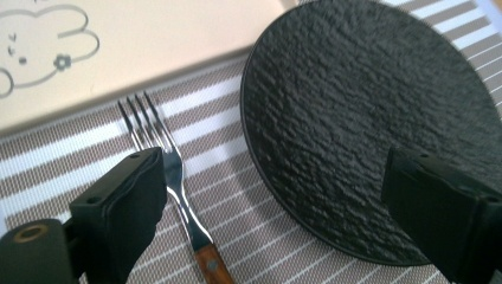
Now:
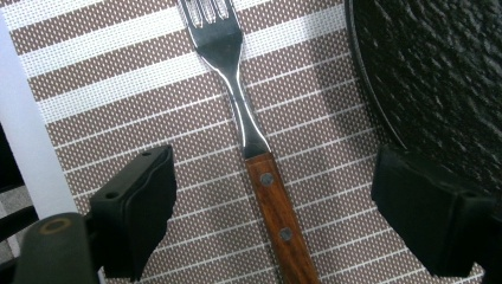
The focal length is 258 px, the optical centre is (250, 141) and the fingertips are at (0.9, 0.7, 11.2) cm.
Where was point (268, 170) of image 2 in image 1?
[212, 257]
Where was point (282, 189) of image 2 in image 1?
[226, 272]
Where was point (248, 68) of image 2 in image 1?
[189, 183]
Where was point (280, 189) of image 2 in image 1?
[223, 272]
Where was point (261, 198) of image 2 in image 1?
[210, 282]
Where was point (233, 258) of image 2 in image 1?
out of view
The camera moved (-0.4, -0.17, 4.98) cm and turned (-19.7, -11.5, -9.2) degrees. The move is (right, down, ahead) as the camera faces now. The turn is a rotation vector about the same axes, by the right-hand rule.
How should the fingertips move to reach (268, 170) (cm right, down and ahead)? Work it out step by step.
Match in image 1: (212, 257)
Lens distortion: small, but the point shifts too little to triangulate reliably
Depth by eye ≈ 12.1 cm
Right of the camera = (x - centre x) · depth / focal length = (268 - 250) · 12.1 / 258 = 0.8 cm
Down from the camera = (y - centre y) · depth / focal length = (170 - 141) · 12.1 / 258 = 1.4 cm
From the fingertips = (right, down, depth) - fingertips = (0.8, 1.4, 12.1) - (0.9, 0.7, 11.2) = (-0.1, 0.7, 0.9) cm
Would the fingertips close on that exact spot? maybe
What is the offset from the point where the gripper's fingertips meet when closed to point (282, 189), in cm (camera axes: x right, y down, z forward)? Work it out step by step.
Match in image 1: (226, 272)
Lens distortion: small
Corrected for the turn = (226, 272) rotated by (19.7, 11.5, 9.2) degrees = (266, 173)
Parallax in x = 266 - 282 = -16 px
Pixels from centre = 266 - 250 = 16 px
Depth = (focal length · move right - pixels from centre · move ahead) / parallax = (258 · (-0.4) - 16 · 4.98) / (-16) = (-103.2 - 79.68) / (-16) = -182.88 / (-16) = 11.4 cm
Right of the camera = (x - centre x) · depth / focal length = (282 - 250) · 11.4 / 258 = 1.4 cm
Down from the camera = (y - centre y) · depth / focal length = (189 - 141) · 11.4 / 258 = 2.1 cm
From the fingertips = (right, down, depth) - fingertips = (1.4, 2.1, 11.4) - (0.9, 0.7, 11.2) = (0.5, 1.4, 0.2) cm
Would the fingertips close on that exact spot? maybe
